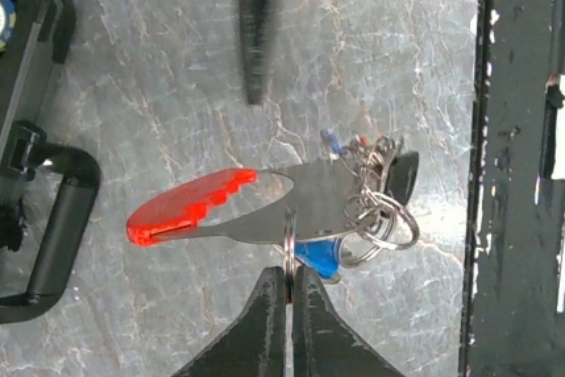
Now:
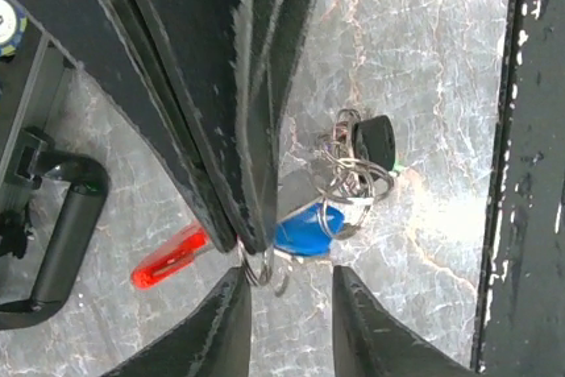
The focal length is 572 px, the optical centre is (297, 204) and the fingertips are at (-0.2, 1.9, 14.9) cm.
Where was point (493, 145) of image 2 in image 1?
[471, 122]
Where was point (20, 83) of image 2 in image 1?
[12, 75]
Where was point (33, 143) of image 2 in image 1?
[25, 135]
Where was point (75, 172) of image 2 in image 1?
[67, 165]
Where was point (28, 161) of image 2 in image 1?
[21, 153]
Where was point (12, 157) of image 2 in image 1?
[6, 149]
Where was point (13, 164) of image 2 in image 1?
[7, 156]
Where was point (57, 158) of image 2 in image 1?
[49, 151]
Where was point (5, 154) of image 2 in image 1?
out of view
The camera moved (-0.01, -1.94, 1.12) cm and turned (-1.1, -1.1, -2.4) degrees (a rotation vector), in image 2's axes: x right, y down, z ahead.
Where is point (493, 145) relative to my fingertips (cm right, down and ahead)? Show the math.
Match in image 1: (471, 122)
Lens distortion: small
With the camera's turn undone = (471, 122) rotated by (1.1, 1.1, 2.4) degrees = (487, 118)
Shift in y = 118 - 145 = -27 px
Pixels from centre = 118 - 204 = -86 px
Depth = (focal length × move down - pixels from centre × move ahead) / shift = (572 × (-1.94) - (-86) × 1.12) / (-27) = (-1109.68 - (-96.32)) / (-27) = -1013.36 / (-27) = 37.5 cm
Right of the camera = (x - centre x) × depth / focal length = (493 - 297) × 37.5 / 572 = 12.8 cm
Down from the camera = (y - centre y) × depth / focal length = (145 - 204) × 37.5 / 572 = -3.9 cm
From the fingertips = (right, down, depth) - fingertips = (12.8, -3.9, 37.5) - (-0.2, 1.9, 14.9) = (13.0, -5.8, 22.6) cm
Between the fingers? no
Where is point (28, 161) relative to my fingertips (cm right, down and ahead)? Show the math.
Match in image 1: (21, 153)
Lens distortion: small
With the camera's turn undone = (21, 153) rotated by (1.1, 1.1, 2.4) degrees = (36, 131)
Shift in y = 131 - 161 = -30 px
Pixels from centre = 131 - 204 = -73 px
Depth = (focal length × move down - pixels from centre × move ahead) / shift = (572 × (-1.94) - (-73) × 1.12) / (-30) = (-1109.68 - (-81.76)) / (-30) = -1027.92 / (-30) = 34.3 cm
Right of the camera ≈ -16.3 cm
Down from the camera ≈ -2.6 cm
From the fingertips = (right, down, depth) - fingertips = (-16.3, -2.6, 34.3) - (-0.2, 1.9, 14.9) = (-16.1, -4.5, 19.4) cm
Between the fingers? no
